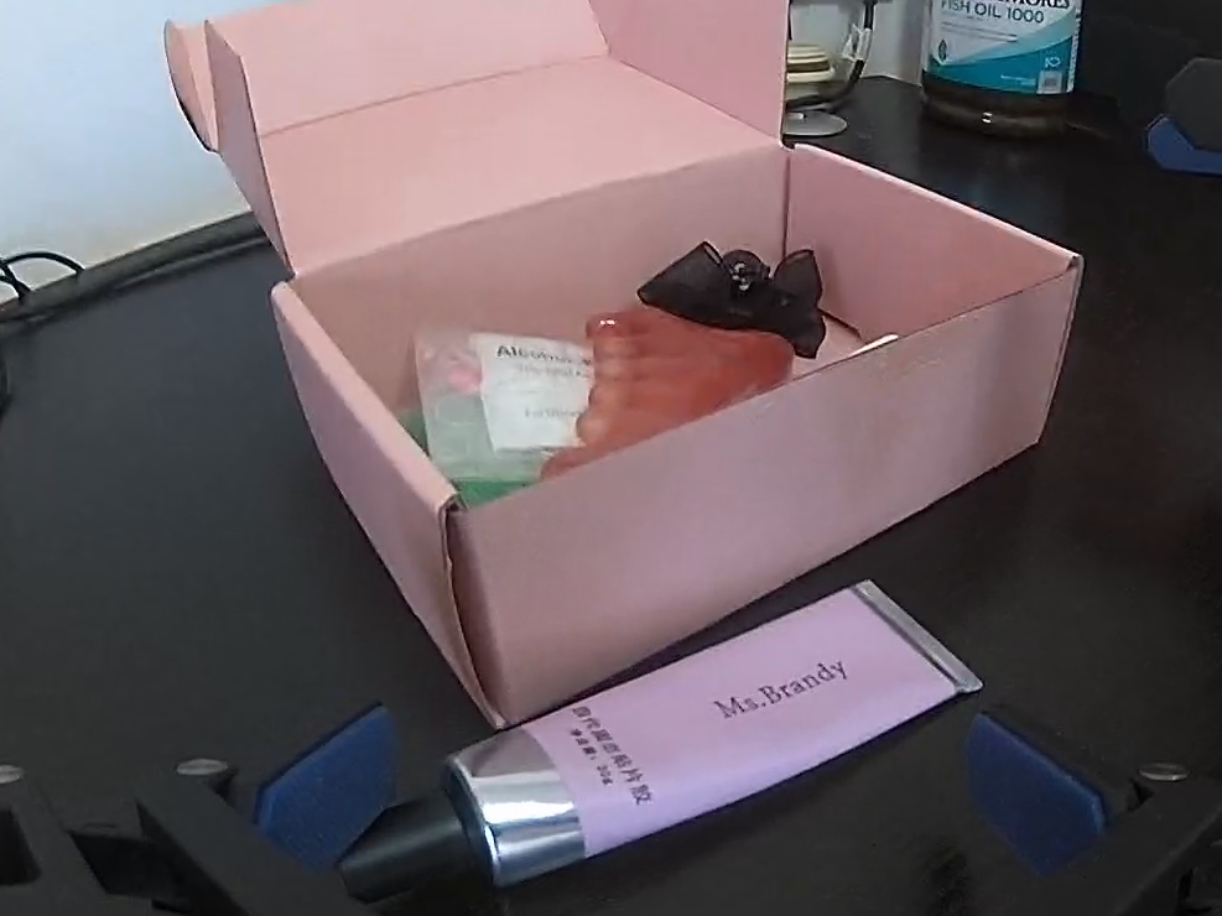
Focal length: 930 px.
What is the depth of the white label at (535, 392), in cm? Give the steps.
Actual span ≈ 2.7 cm
Edge pixels: (481, 392), (588, 392)
Apparent span = 588 - 481 = 107 px
Depth = focal length · actual span / apparent span = 930 · 2.7 / 107 = 23.5 cm
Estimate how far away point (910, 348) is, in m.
0.188
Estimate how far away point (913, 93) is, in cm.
58.9
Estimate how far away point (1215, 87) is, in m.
0.145
